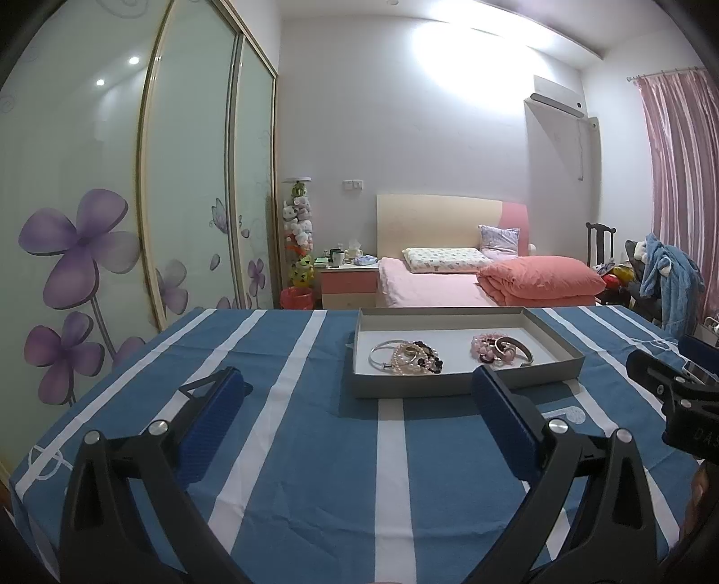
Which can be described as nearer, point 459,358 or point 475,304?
point 459,358

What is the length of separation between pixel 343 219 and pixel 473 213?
1.17m

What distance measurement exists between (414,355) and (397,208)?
2060 mm

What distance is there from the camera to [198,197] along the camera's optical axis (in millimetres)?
1120

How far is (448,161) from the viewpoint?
7.195ft

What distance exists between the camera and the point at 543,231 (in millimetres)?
2351

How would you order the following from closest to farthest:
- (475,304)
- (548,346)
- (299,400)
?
(299,400), (548,346), (475,304)

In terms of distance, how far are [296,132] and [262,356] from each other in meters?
2.33

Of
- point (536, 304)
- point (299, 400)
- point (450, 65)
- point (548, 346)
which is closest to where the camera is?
point (299, 400)

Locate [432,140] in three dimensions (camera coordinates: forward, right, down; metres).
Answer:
(2.142, 0.656, -1.363)

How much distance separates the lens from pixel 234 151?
4.459 ft

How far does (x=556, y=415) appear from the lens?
0.782ft

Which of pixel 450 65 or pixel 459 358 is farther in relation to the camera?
pixel 450 65

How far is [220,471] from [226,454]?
2.3 centimetres

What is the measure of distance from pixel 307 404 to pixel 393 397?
100 millimetres

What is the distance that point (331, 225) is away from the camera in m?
2.37

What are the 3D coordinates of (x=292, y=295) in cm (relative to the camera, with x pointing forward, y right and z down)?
(211.5, -51.3, 1.9)

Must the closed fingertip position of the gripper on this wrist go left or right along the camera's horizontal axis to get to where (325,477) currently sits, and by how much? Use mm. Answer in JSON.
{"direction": "left", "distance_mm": 29}

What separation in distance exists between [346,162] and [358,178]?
180mm

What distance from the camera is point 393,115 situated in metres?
2.07

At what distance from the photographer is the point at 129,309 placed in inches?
25.60

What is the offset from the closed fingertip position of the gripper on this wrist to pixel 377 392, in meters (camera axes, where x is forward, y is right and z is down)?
(0.171, 0.021, 0.078)

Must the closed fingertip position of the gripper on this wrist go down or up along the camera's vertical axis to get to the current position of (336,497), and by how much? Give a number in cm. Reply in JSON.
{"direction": "down", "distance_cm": 13.1}

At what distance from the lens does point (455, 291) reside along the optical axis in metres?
1.60

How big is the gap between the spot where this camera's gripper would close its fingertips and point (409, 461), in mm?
153

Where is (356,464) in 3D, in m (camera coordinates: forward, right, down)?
(0.215, -0.002, 0.154)
